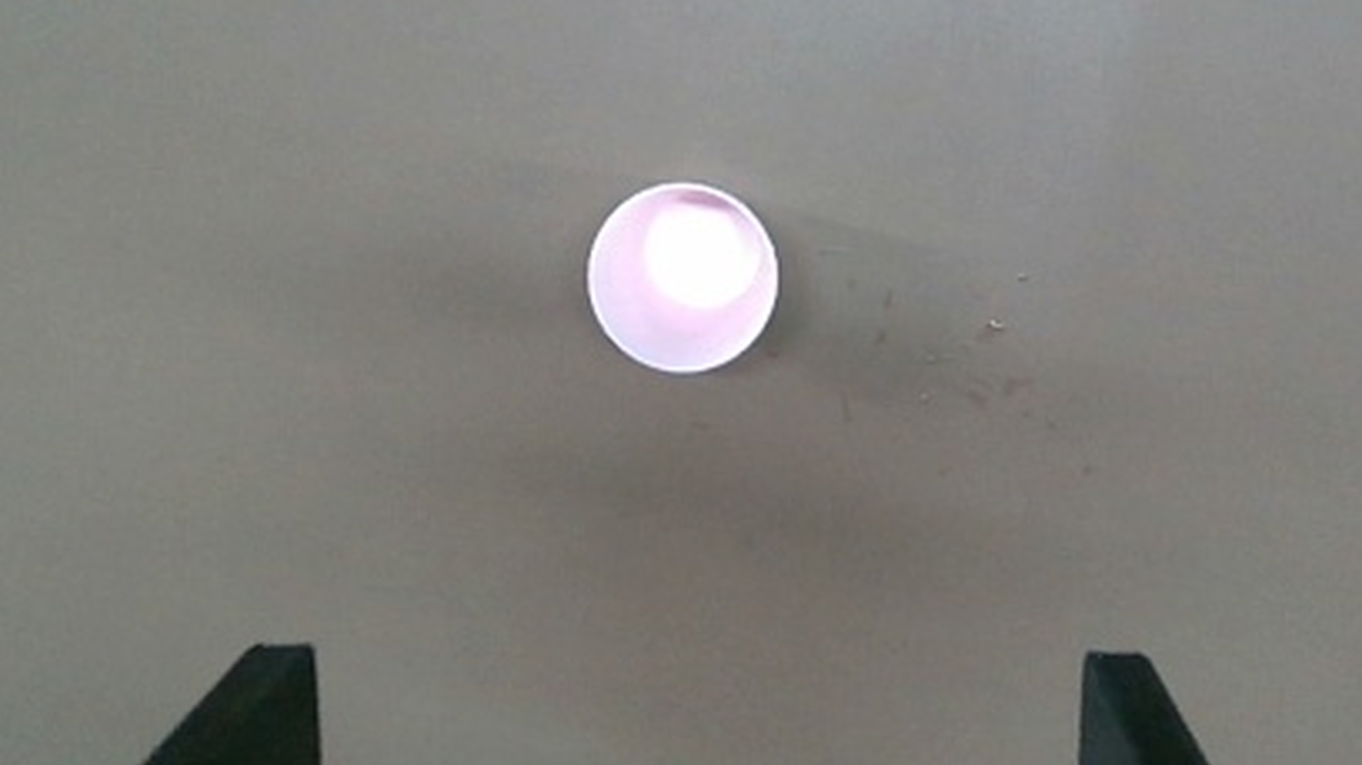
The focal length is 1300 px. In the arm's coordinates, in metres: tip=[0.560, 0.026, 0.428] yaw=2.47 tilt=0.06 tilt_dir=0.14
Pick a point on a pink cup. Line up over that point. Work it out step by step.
Pink cup: pixel (686, 275)
Going straight down, the gripper lands at: (807, 201)
Gap right in the picture ≈ -0.056 m
Gap up in the picture ≈ -0.033 m
Picture right, in the arm's axes = (cos(yaw), sin(yaw)) = (cos(2.47), sin(2.47)) = (-0.783, 0.622)
Picture up, in the arm's axes = (-sin(yaw), cos(yaw)) = (-0.622, -0.783)
Move = gap right × picture right + gap up × picture up = -0.056 × (-0.783, 0.622) + (-0.033) × (-0.622, -0.783) = (0.064, -0.009) m
Target = tip + move = (0.560, 0.026) + (0.064, -0.009) = (0.624, 0.017) m
Length of the move = √(0.064² + (-0.009)²) = 0.065 m
Lined up already (within 0.02 m)? 0.065 ≥ 0.02, so no
